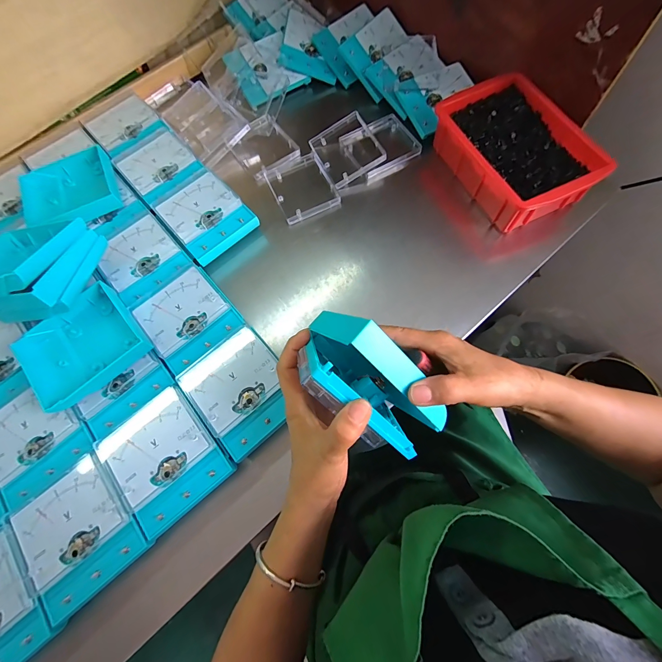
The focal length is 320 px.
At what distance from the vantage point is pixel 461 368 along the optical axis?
0.258 m

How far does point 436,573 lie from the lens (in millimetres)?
237

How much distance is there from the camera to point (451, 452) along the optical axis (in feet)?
1.816

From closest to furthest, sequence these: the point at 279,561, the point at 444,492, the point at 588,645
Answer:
the point at 588,645
the point at 279,561
the point at 444,492

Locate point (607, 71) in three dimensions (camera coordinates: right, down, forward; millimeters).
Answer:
(318, -298, 369)

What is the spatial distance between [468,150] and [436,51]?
21.6 centimetres

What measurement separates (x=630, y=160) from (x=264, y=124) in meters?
0.662

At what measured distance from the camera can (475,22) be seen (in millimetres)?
444

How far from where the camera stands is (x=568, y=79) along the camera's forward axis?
1.325ft

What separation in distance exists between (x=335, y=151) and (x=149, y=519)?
538 millimetres

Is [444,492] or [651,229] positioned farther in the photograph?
[651,229]

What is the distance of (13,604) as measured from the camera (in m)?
0.300

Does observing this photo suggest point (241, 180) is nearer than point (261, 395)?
No

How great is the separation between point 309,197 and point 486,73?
12.71 inches

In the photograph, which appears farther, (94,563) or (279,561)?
(94,563)

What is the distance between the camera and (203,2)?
547 mm

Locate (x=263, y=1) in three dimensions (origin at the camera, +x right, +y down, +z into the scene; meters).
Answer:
(-0.117, -0.573, 0.559)

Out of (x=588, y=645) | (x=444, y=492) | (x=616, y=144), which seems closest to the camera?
(x=588, y=645)

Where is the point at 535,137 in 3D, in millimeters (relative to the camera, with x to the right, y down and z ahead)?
(271, -255, 425)

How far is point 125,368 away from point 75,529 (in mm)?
161

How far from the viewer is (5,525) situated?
12.43 inches

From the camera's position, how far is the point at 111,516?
1.023 feet

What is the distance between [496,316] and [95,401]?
1004 millimetres
